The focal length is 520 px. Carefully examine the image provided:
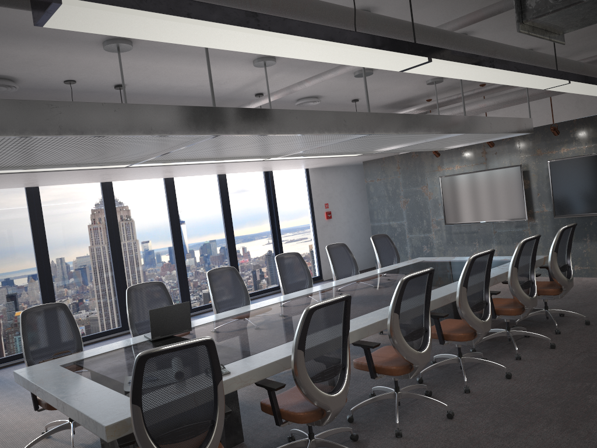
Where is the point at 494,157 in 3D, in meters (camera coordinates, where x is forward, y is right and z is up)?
(9.25, 3.51, 1.18)

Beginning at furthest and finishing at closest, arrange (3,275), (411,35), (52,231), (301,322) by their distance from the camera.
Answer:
(52,231)
(3,275)
(411,35)
(301,322)

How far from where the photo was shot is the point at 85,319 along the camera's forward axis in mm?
8277

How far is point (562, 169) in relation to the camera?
27.2 feet

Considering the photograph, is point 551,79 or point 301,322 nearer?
point 301,322

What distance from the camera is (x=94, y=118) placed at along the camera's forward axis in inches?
116

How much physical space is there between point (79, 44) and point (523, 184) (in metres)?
7.23

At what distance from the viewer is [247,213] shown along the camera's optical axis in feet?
34.5

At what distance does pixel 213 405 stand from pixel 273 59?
3.86m

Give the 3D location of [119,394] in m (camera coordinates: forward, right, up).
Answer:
(3.15, -1.09, -1.04)

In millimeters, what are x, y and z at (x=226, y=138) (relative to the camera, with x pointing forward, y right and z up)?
(3849, -536, 636)

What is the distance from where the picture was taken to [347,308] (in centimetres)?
333

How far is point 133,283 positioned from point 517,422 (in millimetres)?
6759

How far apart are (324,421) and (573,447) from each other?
1.59 meters

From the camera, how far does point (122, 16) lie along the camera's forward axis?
1.72m

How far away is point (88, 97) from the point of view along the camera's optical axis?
243 inches

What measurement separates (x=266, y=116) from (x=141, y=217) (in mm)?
5820

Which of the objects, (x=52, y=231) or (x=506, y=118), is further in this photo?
(x=52, y=231)

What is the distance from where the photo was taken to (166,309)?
178 inches

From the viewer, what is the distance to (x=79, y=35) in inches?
165

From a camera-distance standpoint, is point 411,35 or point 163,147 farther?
point 163,147

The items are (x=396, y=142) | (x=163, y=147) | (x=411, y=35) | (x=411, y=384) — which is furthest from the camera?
(x=396, y=142)

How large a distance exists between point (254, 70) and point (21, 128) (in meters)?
3.60
